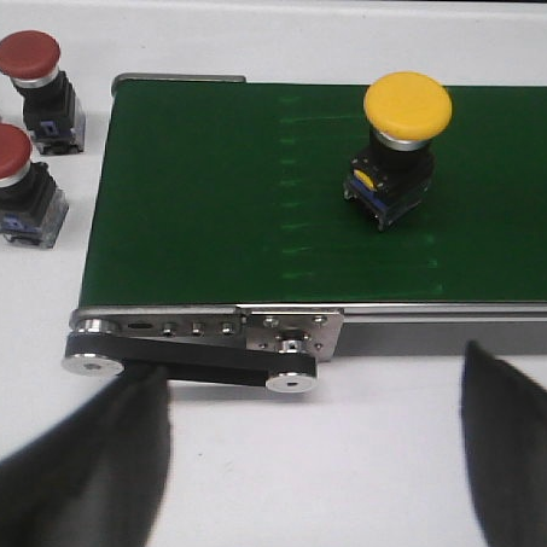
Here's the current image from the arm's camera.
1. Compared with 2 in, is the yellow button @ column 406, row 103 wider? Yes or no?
no
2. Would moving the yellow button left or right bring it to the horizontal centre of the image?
left
